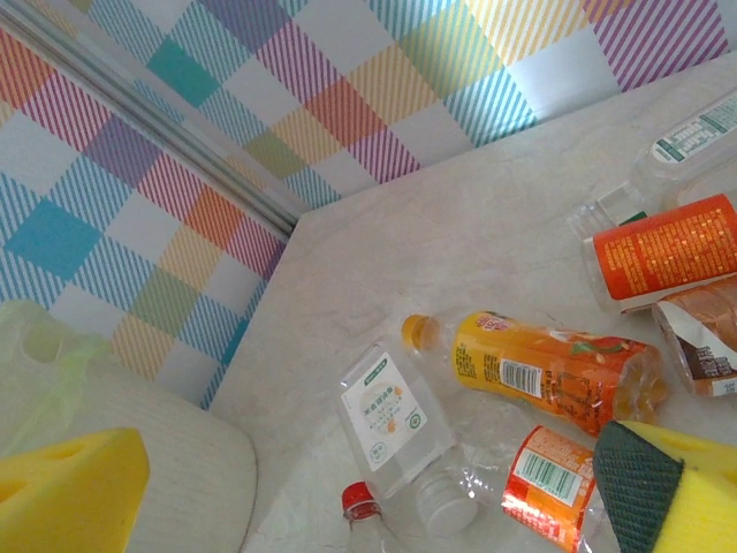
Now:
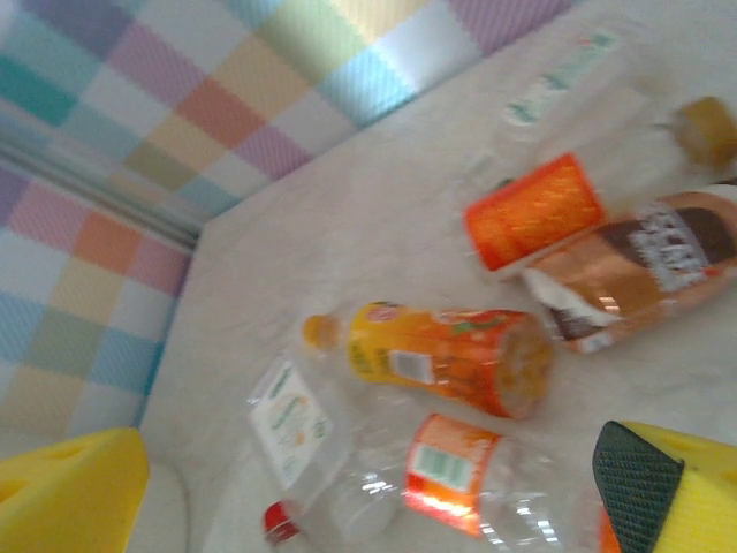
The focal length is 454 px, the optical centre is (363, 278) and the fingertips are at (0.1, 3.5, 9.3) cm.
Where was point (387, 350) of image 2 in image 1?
[496, 358]
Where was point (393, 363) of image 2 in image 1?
[500, 371]
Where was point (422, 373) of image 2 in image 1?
[530, 385]
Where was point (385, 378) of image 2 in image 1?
[487, 384]
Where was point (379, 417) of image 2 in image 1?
[483, 419]
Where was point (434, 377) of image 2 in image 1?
[544, 391]
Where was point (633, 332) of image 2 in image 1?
out of view
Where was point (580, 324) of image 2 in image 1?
[718, 364]
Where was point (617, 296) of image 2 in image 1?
out of view
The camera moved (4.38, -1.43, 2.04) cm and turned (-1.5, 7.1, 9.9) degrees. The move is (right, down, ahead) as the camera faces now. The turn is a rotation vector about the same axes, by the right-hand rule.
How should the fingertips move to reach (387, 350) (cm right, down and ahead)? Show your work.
In image 1: (496, 358)
Lens distortion: small
Without the rotation = (496, 358) rotated by (1.5, -7.1, -9.9) degrees = (447, 325)
Parallax in x = 447 − 387 = 60 px
Pixels from centre = 447 − 363 = 84 px
Depth = (focal length × move right − pixels from centre × move ahead) ÷ parallax = (454 × 4.38 − 84 × 2.04) ÷ 60 = (1988.52 − 171.36) ÷ 60 = 1817.16 ÷ 60 = 30.3 cm
Right of the camera = (x − centre x) × depth ÷ focal length = (387 − 363) × 30.3 ÷ 454 = 1.6 cm
Down from the camera = (y − centre y) × depth ÷ focal length = (350 − 278) × 30.3 ÷ 454 = 4.8 cm
From the fingertips = (right, down, depth) − fingertips = (1.6, 4.8, 30.3) − (0.1, 3.5, 9.3) = (1.5, 1.3, 21.0) cm
Between the fingers? no
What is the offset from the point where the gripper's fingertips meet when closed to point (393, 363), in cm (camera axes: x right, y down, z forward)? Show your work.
In image 1: (500, 371)
Lens distortion: small
Without the rotation = (500, 371) rotated by (1.5, -7.1, -9.9) degrees = (453, 337)
Parallax in x = 453 − 393 = 60 px
Pixels from centre = 453 − 363 = 90 px
Depth = (focal length × move right − pixels from centre × move ahead) ÷ parallax = (454 × 4.38 − 90 × 2.04) ÷ 60 = (1988.52 − 183.6) ÷ 60 = 1804.92 ÷ 60 = 30.1 cm
Right of the camera = (x − centre x) × depth ÷ focal length = (393 − 363) × 30.1 ÷ 454 = 2.0 cm
Down from the camera = (y − centre y) × depth ÷ focal length = (363 − 278) × 30.1 ÷ 454 = 5.6 cm
From the fingertips = (right, down, depth) − fingertips = (2.0, 5.6, 30.1) − (0.1, 3.5, 9.3) = (1.9, 2.1, 20.8) cm
Between the fingers? no
